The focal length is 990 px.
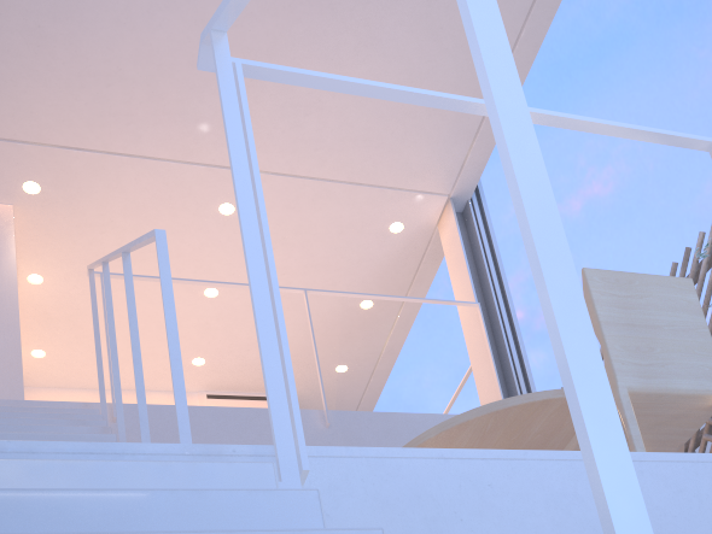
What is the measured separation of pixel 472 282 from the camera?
394 cm

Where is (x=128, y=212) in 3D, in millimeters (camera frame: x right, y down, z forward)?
(-824, -163, 4043)

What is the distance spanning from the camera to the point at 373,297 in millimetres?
3713

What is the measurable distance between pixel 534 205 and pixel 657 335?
1.08 meters

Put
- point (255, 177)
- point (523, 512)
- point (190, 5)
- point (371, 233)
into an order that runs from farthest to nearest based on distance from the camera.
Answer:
point (371, 233) > point (190, 5) > point (255, 177) > point (523, 512)

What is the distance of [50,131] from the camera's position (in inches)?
147

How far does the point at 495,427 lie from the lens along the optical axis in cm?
165

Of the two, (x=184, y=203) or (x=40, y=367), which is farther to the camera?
(x=40, y=367)

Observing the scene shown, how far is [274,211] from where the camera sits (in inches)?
163

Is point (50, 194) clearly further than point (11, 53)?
Yes

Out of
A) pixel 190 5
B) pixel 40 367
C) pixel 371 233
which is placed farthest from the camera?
pixel 40 367

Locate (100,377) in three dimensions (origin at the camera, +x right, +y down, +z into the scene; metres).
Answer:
(-0.75, 0.33, 3.10)

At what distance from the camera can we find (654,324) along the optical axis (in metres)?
1.48

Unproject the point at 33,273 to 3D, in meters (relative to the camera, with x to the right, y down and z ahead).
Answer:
(-1.23, 0.05, 4.20)

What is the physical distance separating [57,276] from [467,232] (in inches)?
63.3

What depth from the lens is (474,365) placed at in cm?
384

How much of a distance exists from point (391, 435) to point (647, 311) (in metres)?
1.95

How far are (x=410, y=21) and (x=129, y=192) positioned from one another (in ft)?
3.80

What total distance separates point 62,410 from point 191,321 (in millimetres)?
1602

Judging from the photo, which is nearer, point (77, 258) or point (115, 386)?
point (115, 386)

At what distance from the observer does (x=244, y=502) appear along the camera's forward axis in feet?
2.25

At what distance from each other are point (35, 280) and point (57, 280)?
8 centimetres

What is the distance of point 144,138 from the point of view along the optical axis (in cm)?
381
